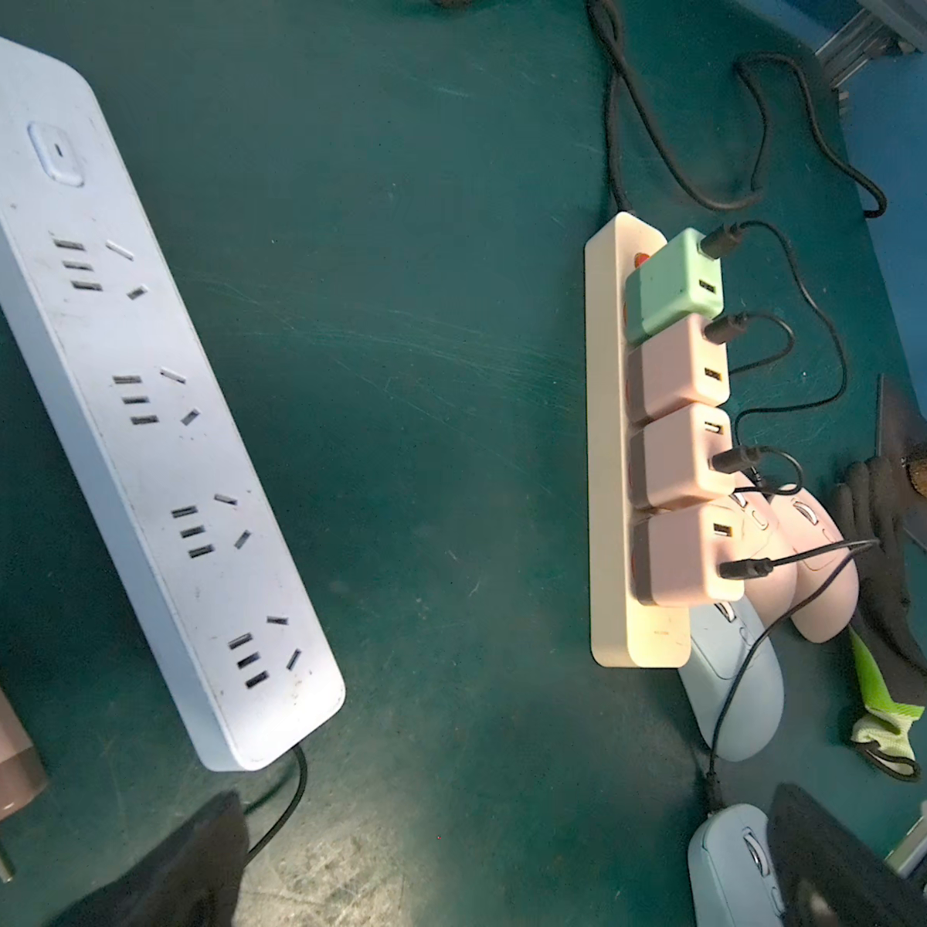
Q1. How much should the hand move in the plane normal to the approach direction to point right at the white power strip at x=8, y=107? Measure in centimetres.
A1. 15.2 centimetres left, 11.8 centimetres up

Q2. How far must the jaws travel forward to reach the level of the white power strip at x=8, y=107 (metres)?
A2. about 0.131 metres

